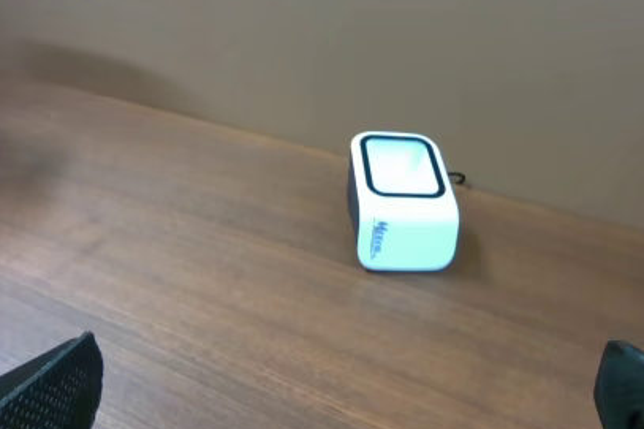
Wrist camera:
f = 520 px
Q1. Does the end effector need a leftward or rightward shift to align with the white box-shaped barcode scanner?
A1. I'm going with right.

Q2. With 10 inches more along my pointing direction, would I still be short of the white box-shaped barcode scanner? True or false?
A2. True.

